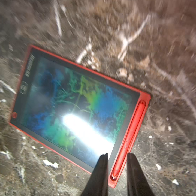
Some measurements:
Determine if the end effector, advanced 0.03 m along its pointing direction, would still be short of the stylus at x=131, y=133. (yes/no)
Yes.
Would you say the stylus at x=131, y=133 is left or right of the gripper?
To bring the tool in line with the stylus at x=131, y=133, nudge it right.
